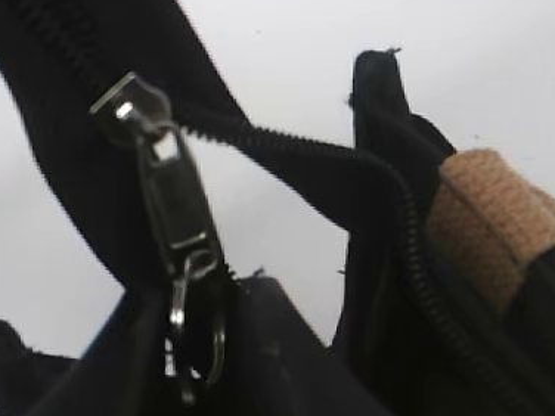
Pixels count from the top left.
Q: dist the point at [173, 196] to point [104, 33]?
A: It's about 26 mm.
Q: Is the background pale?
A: Yes, it's whitish.
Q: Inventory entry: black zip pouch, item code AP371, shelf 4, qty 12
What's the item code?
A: The item code is AP371.
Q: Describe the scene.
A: A black fabric item with a zipper lies open against a plain white surface. A shiny metal slider and pull hang on the left, with a metal ring below. A tan, textured piece of material shows at the right edge.
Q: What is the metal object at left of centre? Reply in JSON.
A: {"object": "zipper pull"}
